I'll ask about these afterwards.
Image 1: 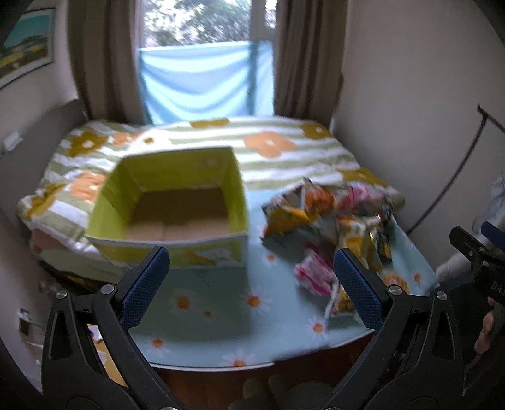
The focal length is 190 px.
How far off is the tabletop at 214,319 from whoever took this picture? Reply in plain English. From the lens, the tabletop at 214,319 is about 261 mm away.
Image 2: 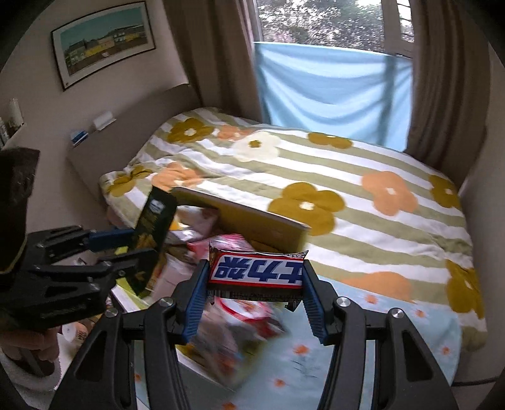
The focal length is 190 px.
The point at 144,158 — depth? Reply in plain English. In this image, the depth of the point at 144,158 is roughly 890 mm.
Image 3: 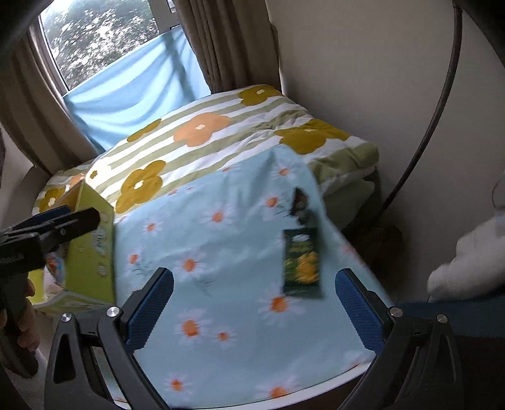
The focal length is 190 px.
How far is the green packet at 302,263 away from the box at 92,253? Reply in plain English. Measured in 3D, the distance from the green packet at 302,263 to the box at 92,253 is 315 mm.
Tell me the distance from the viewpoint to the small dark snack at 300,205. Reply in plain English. The scene depth at the small dark snack at 300,205 is 269 mm.
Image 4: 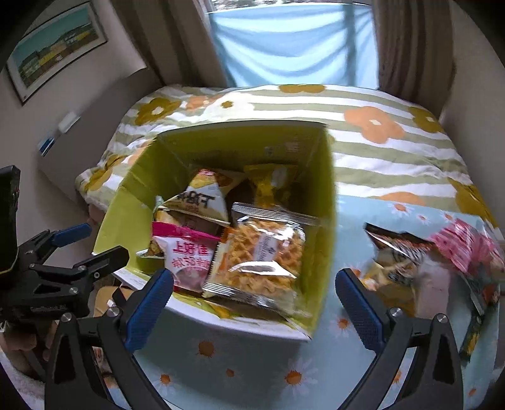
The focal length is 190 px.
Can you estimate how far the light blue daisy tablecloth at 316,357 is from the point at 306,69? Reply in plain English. The distance of the point at 306,69 from the light blue daisy tablecloth at 316,357 is about 1288 mm.
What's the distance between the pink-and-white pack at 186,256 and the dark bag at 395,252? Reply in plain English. distance from the pink-and-white pack at 186,256 to the dark bag at 395,252 is roughly 230 mm
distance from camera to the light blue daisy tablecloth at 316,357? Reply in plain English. Measured from the camera, the light blue daisy tablecloth at 316,357 is 170 mm away.
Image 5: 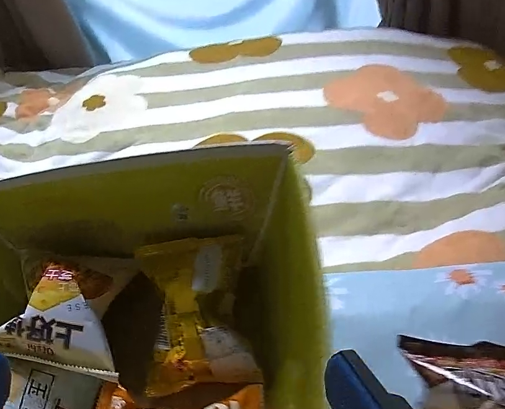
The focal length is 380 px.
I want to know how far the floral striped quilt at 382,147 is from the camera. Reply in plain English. In camera coordinates, the floral striped quilt at 382,147 has a depth of 616 mm.
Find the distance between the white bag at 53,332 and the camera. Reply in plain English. The white bag at 53,332 lies at roughly 198 mm from the camera.
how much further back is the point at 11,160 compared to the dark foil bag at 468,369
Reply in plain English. Measured from the camera, the point at 11,160 sits behind the dark foil bag at 468,369 by 551 mm.
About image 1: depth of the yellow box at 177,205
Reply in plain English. The scene depth at the yellow box at 177,205 is 424 mm.
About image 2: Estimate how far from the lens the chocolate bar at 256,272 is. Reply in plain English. The depth of the chocolate bar at 256,272 is 107 mm.
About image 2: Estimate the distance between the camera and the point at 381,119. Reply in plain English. From where the picture was taken, the point at 381,119 is about 859 mm away.
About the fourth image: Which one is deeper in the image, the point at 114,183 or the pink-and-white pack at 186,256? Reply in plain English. Between the point at 114,183 and the pink-and-white pack at 186,256, the one that lies farther from the camera is the point at 114,183.
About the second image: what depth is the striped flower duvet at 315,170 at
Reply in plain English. The camera sees the striped flower duvet at 315,170 at a depth of 727 mm.
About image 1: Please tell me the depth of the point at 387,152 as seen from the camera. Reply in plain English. Looking through the camera, the point at 387,152 is about 840 mm away.
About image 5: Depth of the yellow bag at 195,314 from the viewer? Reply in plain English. In camera coordinates, the yellow bag at 195,314 has a depth of 228 mm.
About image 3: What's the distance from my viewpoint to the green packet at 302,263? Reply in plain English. Relative to the camera, the green packet at 302,263 sits at a depth of 226 mm.
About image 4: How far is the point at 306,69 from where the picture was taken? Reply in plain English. The depth of the point at 306,69 is 892 mm.
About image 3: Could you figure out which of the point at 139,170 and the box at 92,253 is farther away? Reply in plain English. Between the point at 139,170 and the box at 92,253, the more distant from the lens is the point at 139,170.
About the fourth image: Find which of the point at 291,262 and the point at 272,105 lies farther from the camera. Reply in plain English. Between the point at 291,262 and the point at 272,105, the one lying at greater depth is the point at 272,105.
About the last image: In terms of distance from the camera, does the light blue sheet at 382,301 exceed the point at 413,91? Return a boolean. false
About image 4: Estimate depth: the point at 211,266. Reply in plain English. As far as I can tell, the point at 211,266 is 208 mm from the camera.
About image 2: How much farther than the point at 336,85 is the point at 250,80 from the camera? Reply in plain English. Relative to the camera, the point at 250,80 is deeper than the point at 336,85 by 157 mm.
